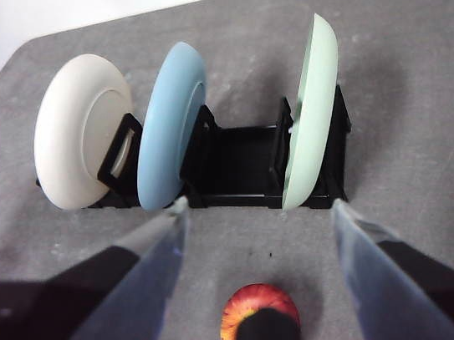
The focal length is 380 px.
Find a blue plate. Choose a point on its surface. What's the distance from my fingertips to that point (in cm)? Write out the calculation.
Where the fingertips would meet: pixel (261, 211), depth: about 13.4 cm
Blue plate: pixel (177, 97), depth: about 36.1 cm
Ahead = object depth - fingertip depth = 36.1 - 13.4 = 22.7 cm
Right of the fingertips: about -8.0 cm
Down from the fingertips: about -6.5 cm
Straight-line distance = sqrt(ahead^2 + right^2 + down^2) = sqrt(22.7^2 + (-8.0)^2 + (-6.5)^2) = 24.9 cm
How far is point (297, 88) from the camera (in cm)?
54.7
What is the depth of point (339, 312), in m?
0.361
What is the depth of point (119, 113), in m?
0.510
